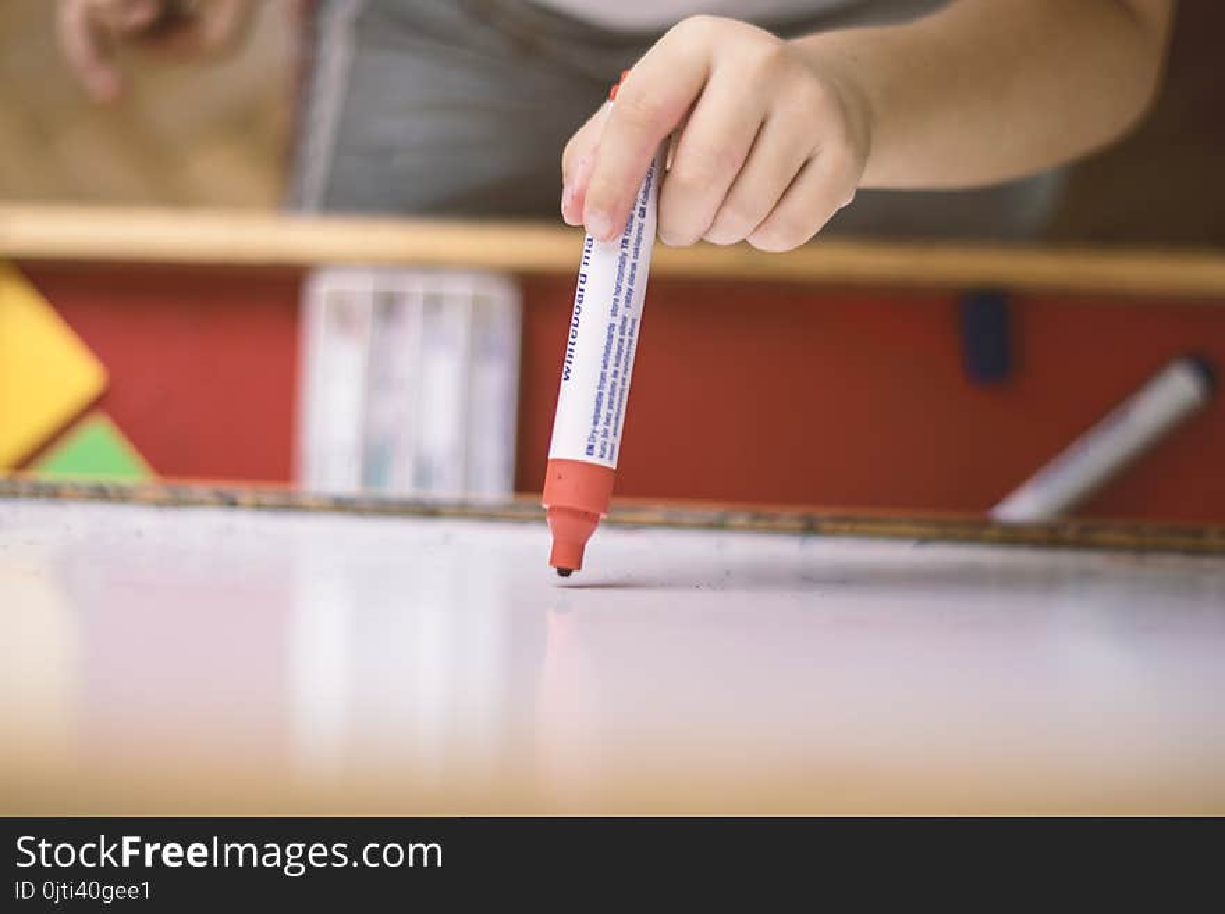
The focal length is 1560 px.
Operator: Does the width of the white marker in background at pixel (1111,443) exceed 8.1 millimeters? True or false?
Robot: true
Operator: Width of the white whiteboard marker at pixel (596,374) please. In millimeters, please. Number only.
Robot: 15
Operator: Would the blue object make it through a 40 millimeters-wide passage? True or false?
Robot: true
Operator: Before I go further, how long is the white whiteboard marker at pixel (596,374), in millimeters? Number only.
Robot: 109
